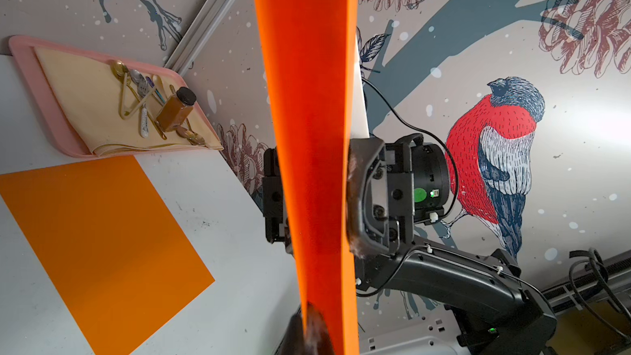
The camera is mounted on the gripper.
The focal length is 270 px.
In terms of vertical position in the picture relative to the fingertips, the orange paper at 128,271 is further up.
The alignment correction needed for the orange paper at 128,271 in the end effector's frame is 27.6 cm to the left and 24.2 cm down.
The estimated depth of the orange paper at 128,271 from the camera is 43.1 cm.
